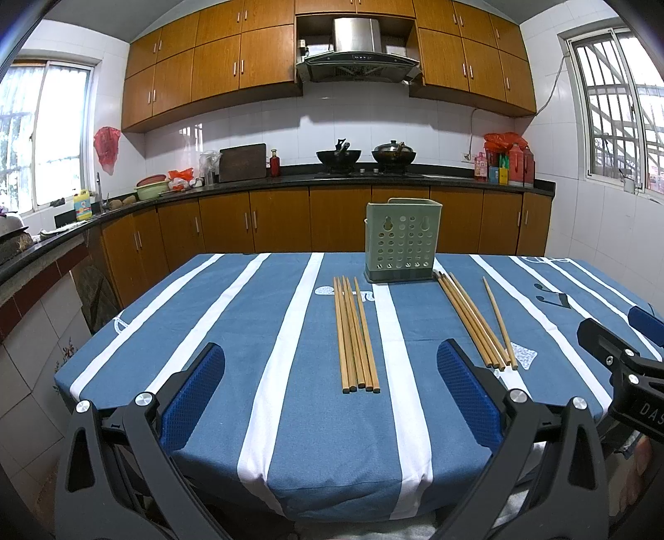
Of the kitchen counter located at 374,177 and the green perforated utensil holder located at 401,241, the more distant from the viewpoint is the kitchen counter.
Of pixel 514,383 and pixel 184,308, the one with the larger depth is pixel 184,308.
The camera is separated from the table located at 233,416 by 0.197 m.
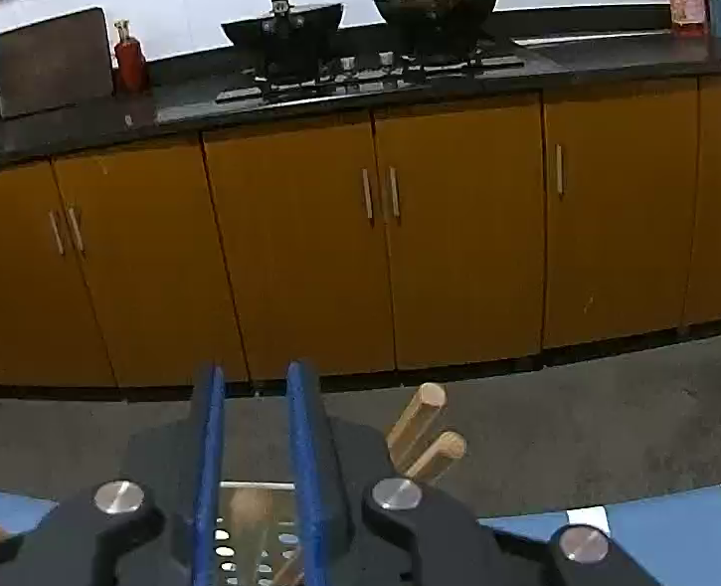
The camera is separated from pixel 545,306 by 1.477 m.
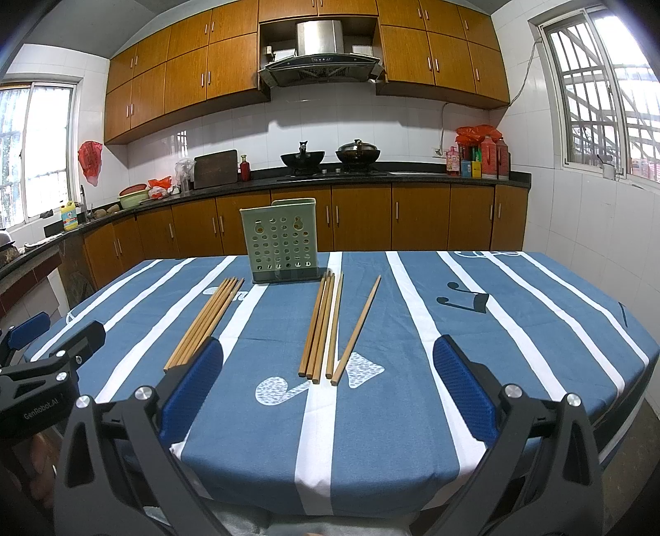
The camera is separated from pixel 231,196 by 1.490 m.
